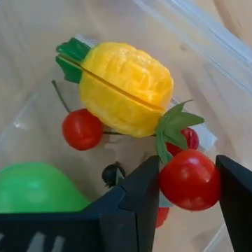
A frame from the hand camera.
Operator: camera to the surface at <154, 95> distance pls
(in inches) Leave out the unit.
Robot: 4.8
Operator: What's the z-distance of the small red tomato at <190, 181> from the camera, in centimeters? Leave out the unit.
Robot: 8.4
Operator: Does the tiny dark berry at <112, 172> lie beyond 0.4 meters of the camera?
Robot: No.
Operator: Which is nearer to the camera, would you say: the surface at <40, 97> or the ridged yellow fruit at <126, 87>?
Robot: ridged yellow fruit at <126, 87>
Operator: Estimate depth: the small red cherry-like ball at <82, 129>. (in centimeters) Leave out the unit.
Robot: 14.0
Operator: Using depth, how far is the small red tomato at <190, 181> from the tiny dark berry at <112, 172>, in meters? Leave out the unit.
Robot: 0.080
